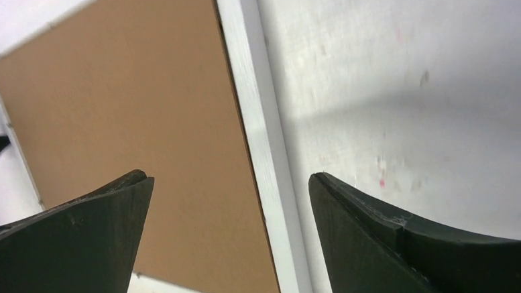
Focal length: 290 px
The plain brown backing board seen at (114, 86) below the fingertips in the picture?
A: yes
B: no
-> B
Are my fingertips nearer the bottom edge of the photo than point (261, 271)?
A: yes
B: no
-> B
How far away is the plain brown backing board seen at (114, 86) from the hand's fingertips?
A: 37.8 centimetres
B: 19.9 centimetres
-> B
